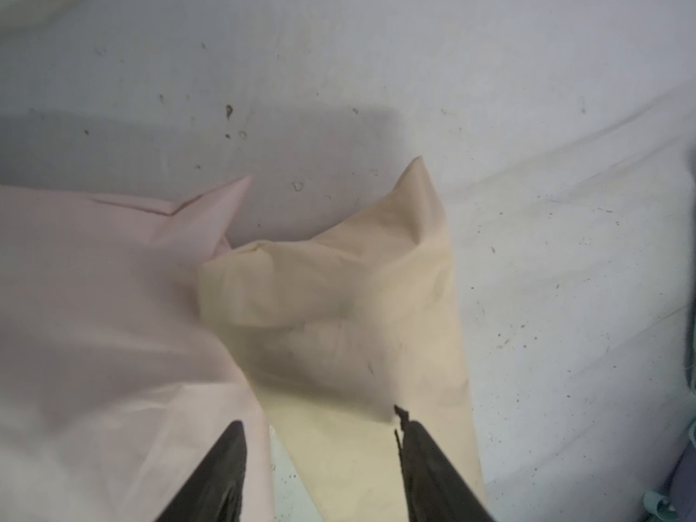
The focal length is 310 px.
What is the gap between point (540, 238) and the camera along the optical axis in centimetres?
15.4

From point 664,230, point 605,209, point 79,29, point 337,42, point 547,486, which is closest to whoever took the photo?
point 79,29

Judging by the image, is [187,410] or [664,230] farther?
[664,230]

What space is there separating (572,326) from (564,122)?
0.102 metres

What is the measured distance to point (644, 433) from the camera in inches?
9.55

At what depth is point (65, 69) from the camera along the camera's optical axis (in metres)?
0.079

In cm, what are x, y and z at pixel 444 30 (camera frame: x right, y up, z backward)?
(3.4, 7.6, -11.3)

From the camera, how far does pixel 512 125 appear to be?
0.132 metres

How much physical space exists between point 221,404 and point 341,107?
107mm

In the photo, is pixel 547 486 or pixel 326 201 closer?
pixel 326 201

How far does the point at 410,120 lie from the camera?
116 millimetres

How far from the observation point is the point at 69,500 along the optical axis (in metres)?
0.085

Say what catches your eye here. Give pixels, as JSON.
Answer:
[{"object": "plain pink sleeve", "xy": [60, 325]}, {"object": "plain yellow sleeve", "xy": [339, 301]}]

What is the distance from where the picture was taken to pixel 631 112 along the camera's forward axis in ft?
0.506

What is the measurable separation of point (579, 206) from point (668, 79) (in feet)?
0.222

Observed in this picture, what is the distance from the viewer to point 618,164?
160mm

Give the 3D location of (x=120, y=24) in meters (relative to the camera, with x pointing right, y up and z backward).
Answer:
(-0.062, 0.060, -0.081)

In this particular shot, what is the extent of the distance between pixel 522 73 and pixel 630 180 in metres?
0.087
